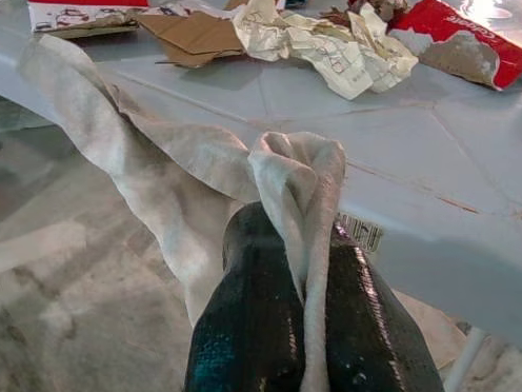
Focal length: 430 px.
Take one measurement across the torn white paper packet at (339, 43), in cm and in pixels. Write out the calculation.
True size ≈ 12.3 cm
Edge pixels: (248, 3), (409, 74)
Size in the image = √((409 − 248)² + (74 − 3)²) = 176 px
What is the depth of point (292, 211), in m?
0.072
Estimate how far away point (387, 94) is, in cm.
30.6
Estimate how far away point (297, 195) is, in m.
0.075
